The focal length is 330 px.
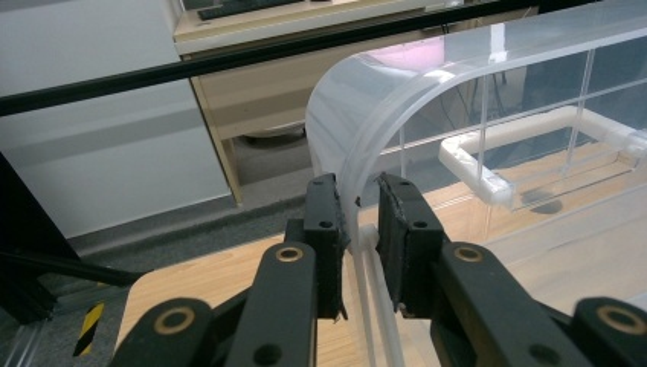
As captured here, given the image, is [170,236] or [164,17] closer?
[164,17]

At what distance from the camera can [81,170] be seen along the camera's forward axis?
48.59 inches

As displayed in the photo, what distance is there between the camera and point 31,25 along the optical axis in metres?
1.00

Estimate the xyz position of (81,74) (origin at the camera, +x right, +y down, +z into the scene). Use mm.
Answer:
(-803, -358, 1091)

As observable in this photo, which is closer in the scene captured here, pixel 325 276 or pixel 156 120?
pixel 325 276

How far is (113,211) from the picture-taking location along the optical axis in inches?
53.23

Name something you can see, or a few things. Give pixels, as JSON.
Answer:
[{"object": "white handle", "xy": [470, 172]}]

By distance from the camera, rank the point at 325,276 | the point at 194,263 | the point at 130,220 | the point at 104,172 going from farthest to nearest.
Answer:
the point at 130,220
the point at 104,172
the point at 194,263
the point at 325,276

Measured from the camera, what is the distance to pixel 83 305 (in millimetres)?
1154

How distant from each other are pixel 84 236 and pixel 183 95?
0.73 metres

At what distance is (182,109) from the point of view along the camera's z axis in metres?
1.23

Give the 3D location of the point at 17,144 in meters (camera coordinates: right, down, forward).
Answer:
(-1.053, -0.129, 1.131)

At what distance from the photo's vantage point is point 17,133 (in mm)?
1116

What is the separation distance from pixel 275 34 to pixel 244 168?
30.82 inches

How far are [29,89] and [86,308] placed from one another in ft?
2.48

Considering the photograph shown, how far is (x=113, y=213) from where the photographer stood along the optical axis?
4.453 feet

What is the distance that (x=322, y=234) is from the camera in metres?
0.08

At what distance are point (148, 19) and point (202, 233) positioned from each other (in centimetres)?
82.3
